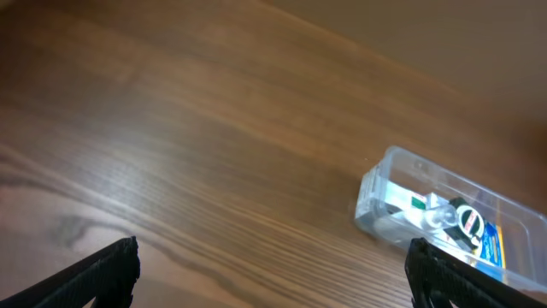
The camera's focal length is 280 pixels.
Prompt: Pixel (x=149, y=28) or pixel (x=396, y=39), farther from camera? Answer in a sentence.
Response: For pixel (x=149, y=28) versus pixel (x=396, y=39), the deeper object is pixel (x=396, y=39).

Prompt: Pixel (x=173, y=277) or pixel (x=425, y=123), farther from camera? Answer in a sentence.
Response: For pixel (x=173, y=277) versus pixel (x=425, y=123), the deeper object is pixel (x=425, y=123).

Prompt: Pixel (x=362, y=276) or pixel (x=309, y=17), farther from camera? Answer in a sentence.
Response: For pixel (x=362, y=276) versus pixel (x=309, y=17), the deeper object is pixel (x=309, y=17).

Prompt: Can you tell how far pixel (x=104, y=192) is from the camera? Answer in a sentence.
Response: Pixel (x=104, y=192) has a depth from the camera of 402 millimeters.

